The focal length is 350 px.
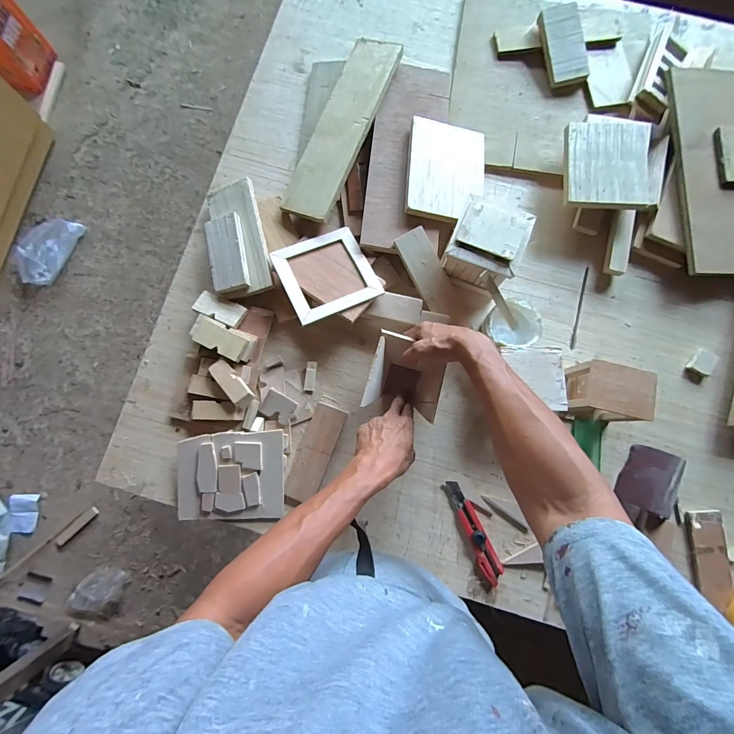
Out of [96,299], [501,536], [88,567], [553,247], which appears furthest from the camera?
[96,299]

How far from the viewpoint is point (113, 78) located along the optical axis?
168.9 cm

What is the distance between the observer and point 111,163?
5.271ft

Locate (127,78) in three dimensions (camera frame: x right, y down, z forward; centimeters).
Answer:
(-116.3, -140.0, 168.7)

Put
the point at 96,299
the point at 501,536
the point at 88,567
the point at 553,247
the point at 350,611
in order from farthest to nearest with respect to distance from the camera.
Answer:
the point at 96,299 > the point at 88,567 > the point at 553,247 > the point at 501,536 > the point at 350,611

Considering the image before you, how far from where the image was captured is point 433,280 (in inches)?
23.85

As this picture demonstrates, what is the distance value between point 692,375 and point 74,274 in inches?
82.15

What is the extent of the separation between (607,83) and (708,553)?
0.88 metres

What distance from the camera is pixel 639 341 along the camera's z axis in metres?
0.63

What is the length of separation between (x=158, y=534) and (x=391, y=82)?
1.64 metres

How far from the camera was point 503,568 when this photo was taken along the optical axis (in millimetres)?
563

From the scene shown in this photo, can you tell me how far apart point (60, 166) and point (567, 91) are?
2057 millimetres

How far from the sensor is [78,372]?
143.8cm

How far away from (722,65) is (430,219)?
0.67 metres

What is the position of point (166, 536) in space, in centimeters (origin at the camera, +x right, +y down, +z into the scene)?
(-78.7, 66.5, 136.6)

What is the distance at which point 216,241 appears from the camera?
61.3 cm

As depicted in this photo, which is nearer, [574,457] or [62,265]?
[574,457]

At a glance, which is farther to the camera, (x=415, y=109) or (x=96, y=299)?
(x=96, y=299)

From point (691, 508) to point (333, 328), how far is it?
26.52 inches

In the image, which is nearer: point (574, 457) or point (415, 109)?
point (574, 457)

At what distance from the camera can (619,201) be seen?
60.9 centimetres

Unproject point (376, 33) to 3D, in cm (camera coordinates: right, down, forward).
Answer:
(2.0, -71.1, 74.0)

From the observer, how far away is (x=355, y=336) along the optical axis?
0.63 meters
